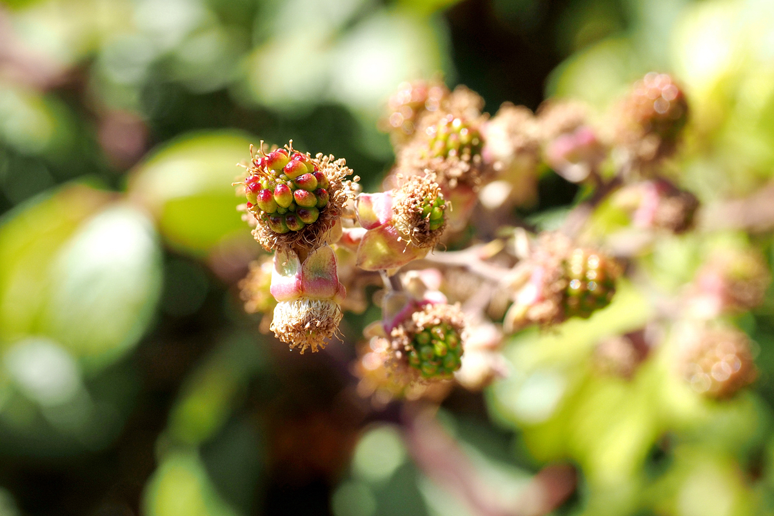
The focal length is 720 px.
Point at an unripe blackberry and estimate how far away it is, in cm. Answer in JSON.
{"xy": [295, 193], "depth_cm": 8.7}
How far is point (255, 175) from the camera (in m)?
0.089
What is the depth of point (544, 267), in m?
0.113
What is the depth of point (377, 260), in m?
0.099
